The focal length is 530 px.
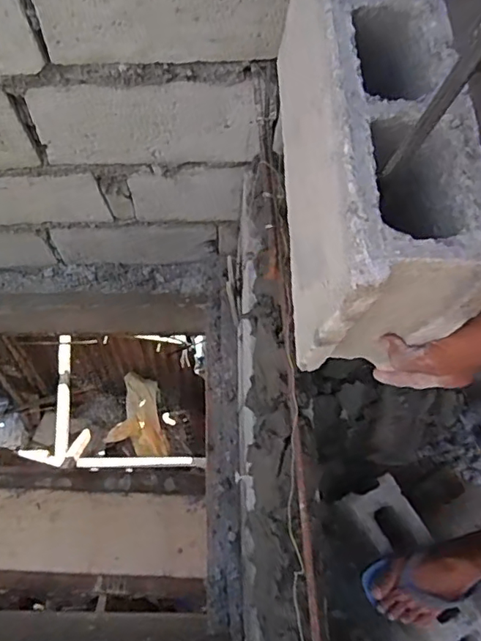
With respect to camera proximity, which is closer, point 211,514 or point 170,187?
point 170,187

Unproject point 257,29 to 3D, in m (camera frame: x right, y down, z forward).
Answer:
(0.019, -0.384, 0.663)

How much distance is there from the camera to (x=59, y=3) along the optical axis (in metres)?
0.60

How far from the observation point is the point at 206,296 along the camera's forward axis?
1.38 meters

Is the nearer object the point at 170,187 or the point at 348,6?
the point at 348,6

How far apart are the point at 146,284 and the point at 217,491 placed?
0.53 m

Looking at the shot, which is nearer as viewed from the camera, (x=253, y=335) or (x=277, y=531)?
(x=277, y=531)

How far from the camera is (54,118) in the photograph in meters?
0.80

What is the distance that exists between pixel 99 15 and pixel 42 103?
0.651ft

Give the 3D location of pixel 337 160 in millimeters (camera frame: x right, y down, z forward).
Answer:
(65, -113, 366)

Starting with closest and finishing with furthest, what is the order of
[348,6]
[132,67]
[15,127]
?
[348,6], [132,67], [15,127]

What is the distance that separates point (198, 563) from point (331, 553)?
0.47 m

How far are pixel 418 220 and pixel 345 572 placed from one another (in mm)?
948

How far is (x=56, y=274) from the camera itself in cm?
131.1

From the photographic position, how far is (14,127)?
0.80m

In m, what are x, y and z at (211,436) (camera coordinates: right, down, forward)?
(-0.082, 0.275, 1.320)

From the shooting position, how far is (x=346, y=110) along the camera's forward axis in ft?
1.23

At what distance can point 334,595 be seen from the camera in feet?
3.75

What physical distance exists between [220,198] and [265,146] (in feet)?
1.25

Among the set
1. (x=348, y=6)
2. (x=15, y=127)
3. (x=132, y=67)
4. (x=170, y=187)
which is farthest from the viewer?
(x=170, y=187)

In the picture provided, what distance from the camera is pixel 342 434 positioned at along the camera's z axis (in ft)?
3.91

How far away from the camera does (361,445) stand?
3.933 ft

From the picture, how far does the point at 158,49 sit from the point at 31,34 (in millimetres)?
171
